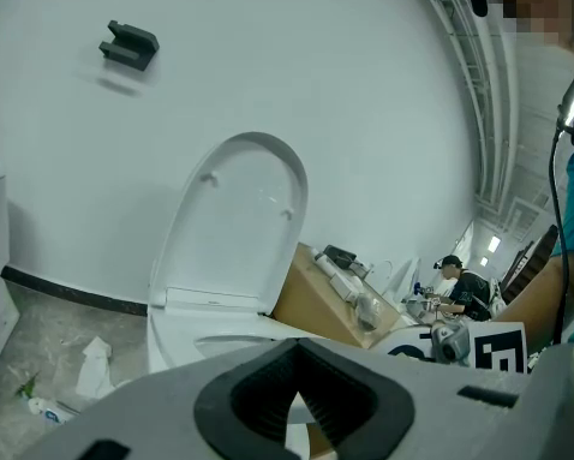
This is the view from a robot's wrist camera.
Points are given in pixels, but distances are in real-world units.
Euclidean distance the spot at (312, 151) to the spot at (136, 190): 0.71 m.
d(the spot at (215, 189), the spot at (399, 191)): 1.18 m.
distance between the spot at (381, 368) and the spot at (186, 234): 0.48 m.
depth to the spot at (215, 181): 0.44 m.
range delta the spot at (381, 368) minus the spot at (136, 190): -0.49 m.
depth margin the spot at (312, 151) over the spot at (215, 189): 0.32 m.
